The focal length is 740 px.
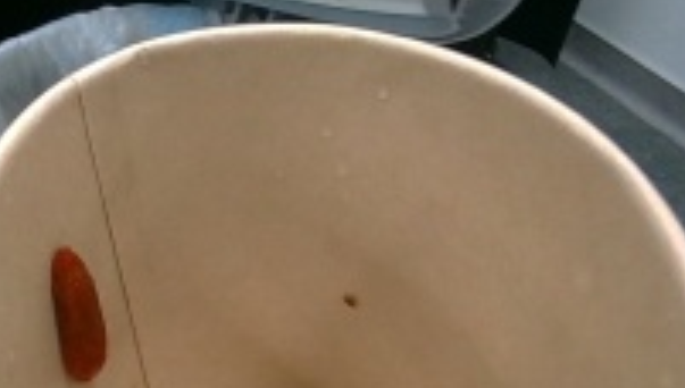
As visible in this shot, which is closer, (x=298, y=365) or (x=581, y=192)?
(x=581, y=192)

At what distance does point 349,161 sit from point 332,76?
1.6 cm

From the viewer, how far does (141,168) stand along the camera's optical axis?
10.4cm

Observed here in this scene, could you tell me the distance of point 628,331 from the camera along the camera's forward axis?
0.085 m

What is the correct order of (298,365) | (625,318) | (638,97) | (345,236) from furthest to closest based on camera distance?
(638,97) → (298,365) → (345,236) → (625,318)

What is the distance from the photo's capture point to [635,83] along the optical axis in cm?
176.0

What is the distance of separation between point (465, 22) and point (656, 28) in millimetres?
1592

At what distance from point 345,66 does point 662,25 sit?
5.684 ft

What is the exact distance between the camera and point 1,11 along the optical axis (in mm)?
1253

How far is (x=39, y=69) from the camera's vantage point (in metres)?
0.290

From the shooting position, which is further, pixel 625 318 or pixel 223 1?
pixel 223 1

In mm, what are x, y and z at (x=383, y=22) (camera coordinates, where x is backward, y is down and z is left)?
(-265, -58, -12)

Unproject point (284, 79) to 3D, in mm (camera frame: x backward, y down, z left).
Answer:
(-104, -16, 8)

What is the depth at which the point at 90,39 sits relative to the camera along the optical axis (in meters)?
0.298

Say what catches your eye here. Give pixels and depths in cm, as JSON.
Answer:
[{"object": "cup", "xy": [451, 287], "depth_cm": 12.0}]

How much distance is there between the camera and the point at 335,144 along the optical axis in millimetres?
113

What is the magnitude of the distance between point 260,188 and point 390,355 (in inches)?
1.84

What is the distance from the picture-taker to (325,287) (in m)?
0.142
